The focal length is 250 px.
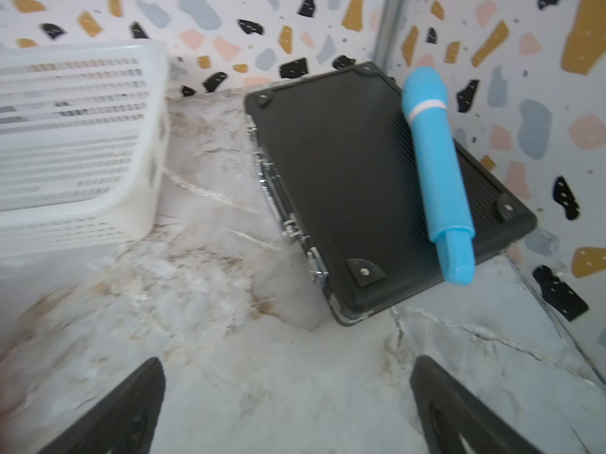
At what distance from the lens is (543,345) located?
0.817 ft

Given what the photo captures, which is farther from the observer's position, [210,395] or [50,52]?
[50,52]

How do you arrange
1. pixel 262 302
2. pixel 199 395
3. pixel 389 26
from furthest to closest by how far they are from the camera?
pixel 389 26
pixel 262 302
pixel 199 395

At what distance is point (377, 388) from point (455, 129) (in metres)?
0.353

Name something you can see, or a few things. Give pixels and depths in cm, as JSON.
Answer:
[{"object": "white basket", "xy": [49, 137], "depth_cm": 36.0}, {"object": "black case", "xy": [356, 177], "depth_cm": 26.5}]

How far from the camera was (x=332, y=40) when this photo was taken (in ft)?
1.504

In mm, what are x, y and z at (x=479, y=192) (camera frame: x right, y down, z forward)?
(174, -32, 262)

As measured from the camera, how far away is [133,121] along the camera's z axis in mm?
371

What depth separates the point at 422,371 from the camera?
9.2cm

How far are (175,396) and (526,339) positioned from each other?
12.78 inches

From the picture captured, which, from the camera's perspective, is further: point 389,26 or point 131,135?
point 389,26

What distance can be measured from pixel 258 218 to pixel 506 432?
0.273 metres

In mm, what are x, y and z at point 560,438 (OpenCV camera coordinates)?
(204, 157, 216)

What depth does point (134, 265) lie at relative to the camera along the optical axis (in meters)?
0.275

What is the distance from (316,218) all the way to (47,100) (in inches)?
16.29

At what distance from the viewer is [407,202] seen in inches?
9.83

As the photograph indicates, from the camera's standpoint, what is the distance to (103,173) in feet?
1.094

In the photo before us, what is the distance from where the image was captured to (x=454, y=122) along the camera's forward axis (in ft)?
1.281
